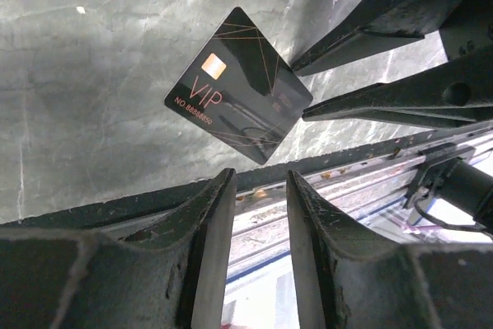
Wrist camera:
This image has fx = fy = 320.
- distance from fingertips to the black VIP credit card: 4 cm
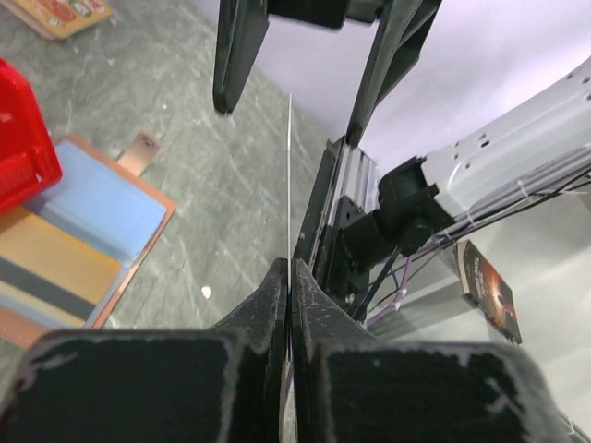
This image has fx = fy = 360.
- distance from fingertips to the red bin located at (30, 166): 19 cm
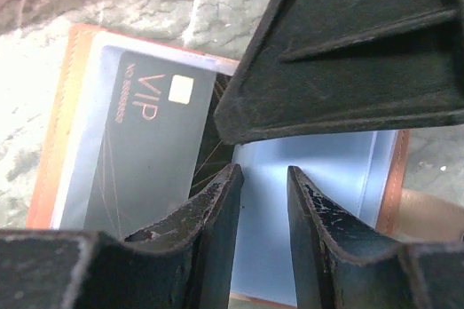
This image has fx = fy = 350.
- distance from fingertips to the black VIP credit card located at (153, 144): 5 cm
